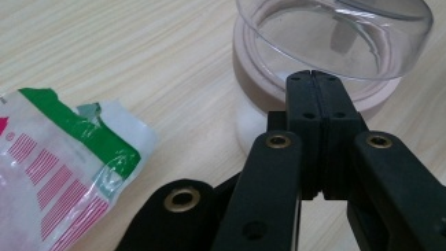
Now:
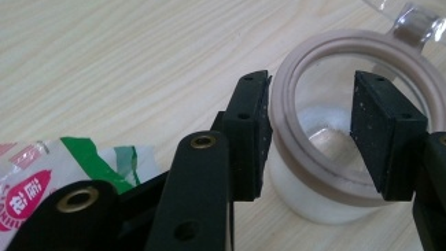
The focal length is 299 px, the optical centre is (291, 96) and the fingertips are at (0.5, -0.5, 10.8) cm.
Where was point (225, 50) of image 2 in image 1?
[193, 25]
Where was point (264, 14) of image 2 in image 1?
out of view
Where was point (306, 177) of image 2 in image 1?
[269, 102]
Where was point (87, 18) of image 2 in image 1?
out of view
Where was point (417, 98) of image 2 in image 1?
[371, 47]
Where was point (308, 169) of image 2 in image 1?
[271, 93]
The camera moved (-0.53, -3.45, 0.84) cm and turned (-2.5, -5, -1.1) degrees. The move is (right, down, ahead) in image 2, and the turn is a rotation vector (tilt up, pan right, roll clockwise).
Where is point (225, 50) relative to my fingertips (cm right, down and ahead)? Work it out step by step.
In image 1: (193, 25)
Lens distortion: small
Corrected for the turn = (193, 25) rotated by (2.5, 5, 1.1) degrees = (222, 11)
Disparity in y = 11 - 50 = -39 px
Pixels from centre = 11 - 96 = -85 px
Depth = (focal length · move down - pixels from centre · move ahead) / disparity = (299 · (-3.45) - (-85) · 0.84) / (-39) = (-1031.55 - (-71.4)) / (-39) = -960.15 / (-39) = 24.6 cm
Right of the camera = (x - centre x) · depth / focal length = (225 - 291) · 24.6 / 299 = -5.4 cm
Down from the camera = (y - centre y) · depth / focal length = (50 - 96) · 24.6 / 299 = -3.8 cm
Offset = (right, down, depth) - fingertips = (-5.4, -3.8, 24.6) - (0.5, -0.5, 10.8) = (-5.9, -3.3, 13.8) cm
Between the fingers? no
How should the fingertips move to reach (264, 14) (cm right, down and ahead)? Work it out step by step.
In image 1: out of view, so can't triangulate
Depth ≈ 26.9 cm
Right of the camera = (x - centre x) · depth / focal length = (264 - 291) · 26.9 / 299 = -2.4 cm
Down from the camera = (y - centre y) · depth / focal length = (14 - 96) · 26.9 / 299 = -7.4 cm
Offset = (right, down, depth) - fingertips = (-2.4, -7.4, 26.9) - (0.5, -0.5, 10.8) = (-2.9, -6.9, 16.1) cm
Between the fingers? no
